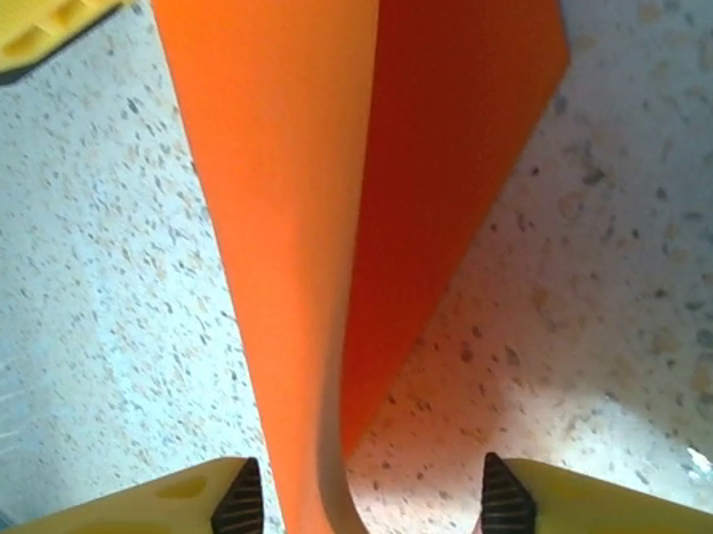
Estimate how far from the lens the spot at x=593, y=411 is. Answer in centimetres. 10.4 centimetres
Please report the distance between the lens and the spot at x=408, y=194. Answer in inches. 4.4 inches
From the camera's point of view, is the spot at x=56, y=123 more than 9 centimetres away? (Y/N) Y
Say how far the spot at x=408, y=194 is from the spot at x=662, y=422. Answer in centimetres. 5.6 centimetres
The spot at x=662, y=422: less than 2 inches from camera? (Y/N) N
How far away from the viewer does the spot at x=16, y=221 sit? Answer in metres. 0.263 metres
